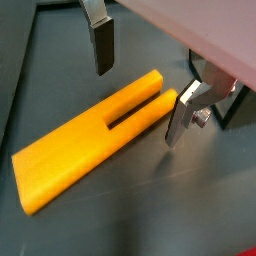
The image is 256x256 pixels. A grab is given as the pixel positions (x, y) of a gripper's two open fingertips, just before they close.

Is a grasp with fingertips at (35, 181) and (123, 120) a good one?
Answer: No

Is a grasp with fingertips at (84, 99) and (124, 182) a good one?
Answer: Yes

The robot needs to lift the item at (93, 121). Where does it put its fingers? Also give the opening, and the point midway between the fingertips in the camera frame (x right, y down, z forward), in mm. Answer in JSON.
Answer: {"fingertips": [[91, 105], [123, 165]], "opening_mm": 61, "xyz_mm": [-18, 2, 149]}

